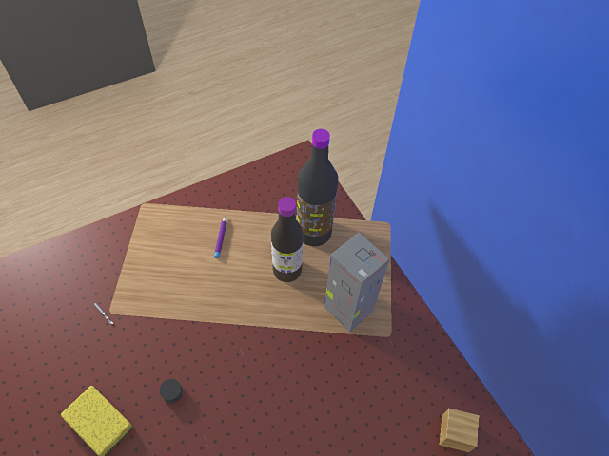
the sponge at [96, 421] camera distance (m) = 0.919
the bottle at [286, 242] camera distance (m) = 0.979
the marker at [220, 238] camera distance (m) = 1.139
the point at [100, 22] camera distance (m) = 2.453
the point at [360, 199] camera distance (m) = 2.383
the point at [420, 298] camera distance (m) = 1.088
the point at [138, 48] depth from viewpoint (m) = 2.650
